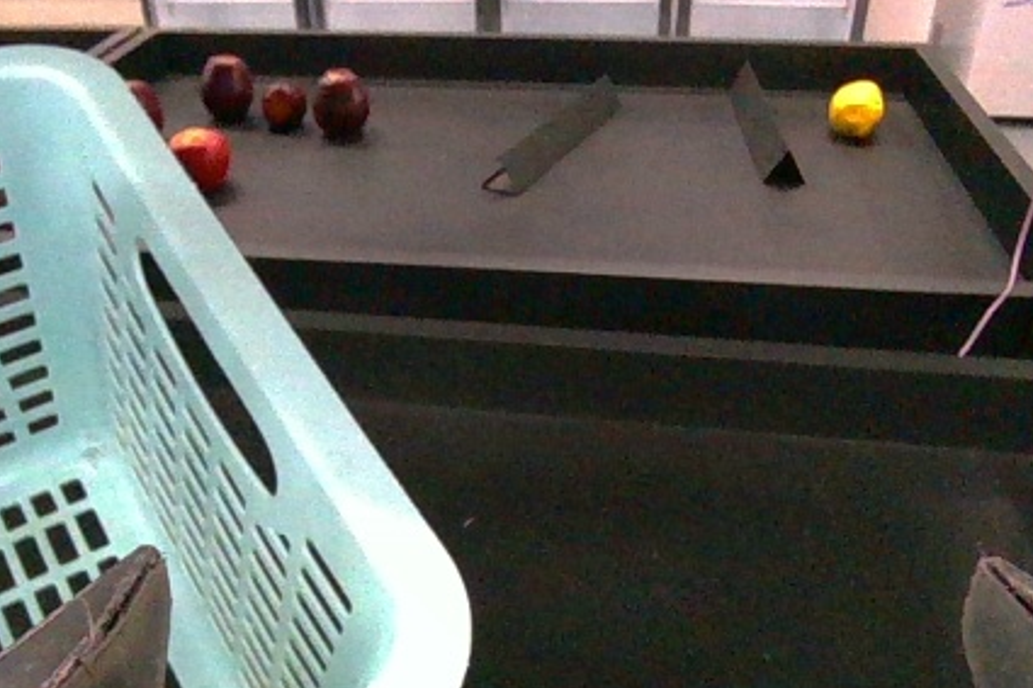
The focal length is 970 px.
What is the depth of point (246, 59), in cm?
151.3
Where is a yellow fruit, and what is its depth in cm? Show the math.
Location: (856, 108)
Edges: (856, 81), (856, 142)
Size in the image = 142 - 81 = 61 px
Physical size: about 8.2 cm
Distance = focal length * physical size / size in the image = 970 * 8.2 / 61 = 130.4 cm
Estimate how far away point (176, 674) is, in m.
0.41
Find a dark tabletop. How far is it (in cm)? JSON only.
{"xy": [684, 555], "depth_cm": 68.2}
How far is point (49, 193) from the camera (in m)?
0.37
